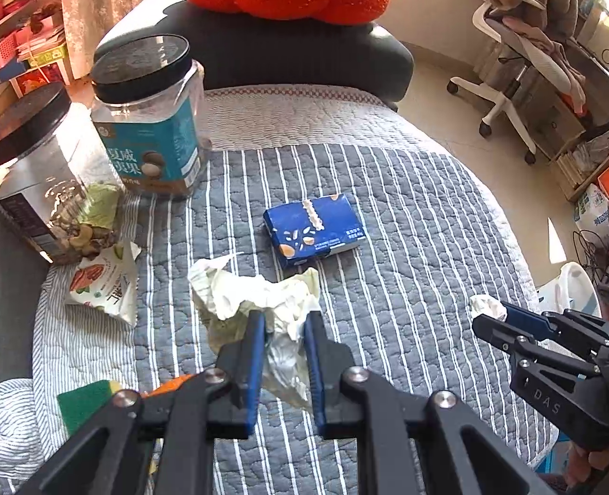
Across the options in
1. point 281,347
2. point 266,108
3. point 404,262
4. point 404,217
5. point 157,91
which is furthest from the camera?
point 266,108

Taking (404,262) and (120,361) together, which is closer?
(120,361)

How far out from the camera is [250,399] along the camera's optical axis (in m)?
0.07

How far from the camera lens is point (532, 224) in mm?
851

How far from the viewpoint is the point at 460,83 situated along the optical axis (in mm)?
1144

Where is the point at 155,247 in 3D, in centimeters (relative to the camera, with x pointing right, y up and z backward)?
(-14.9, 0.0, -26.5)

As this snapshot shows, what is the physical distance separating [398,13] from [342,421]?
5.612 ft

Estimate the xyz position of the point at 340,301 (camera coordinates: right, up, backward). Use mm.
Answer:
(36, -53, -284)

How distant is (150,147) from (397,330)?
0.963 ft

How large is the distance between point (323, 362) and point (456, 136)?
1.18m

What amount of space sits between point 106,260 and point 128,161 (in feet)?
0.33

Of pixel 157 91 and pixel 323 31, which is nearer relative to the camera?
pixel 157 91

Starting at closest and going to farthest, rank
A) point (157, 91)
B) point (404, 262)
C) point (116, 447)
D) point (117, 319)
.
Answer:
1. point (116, 447)
2. point (157, 91)
3. point (117, 319)
4. point (404, 262)

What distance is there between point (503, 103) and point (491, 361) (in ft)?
4.43

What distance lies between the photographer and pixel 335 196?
1.014 feet

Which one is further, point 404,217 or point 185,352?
point 404,217

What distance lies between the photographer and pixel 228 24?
1.102 ft

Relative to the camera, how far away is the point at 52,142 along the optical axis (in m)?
0.15

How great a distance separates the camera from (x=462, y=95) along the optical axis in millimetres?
1222

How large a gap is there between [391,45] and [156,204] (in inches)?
18.27

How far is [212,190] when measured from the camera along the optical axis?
30.7 centimetres

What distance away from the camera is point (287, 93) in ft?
1.36

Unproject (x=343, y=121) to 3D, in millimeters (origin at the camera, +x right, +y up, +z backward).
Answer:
(59, 185, -400)
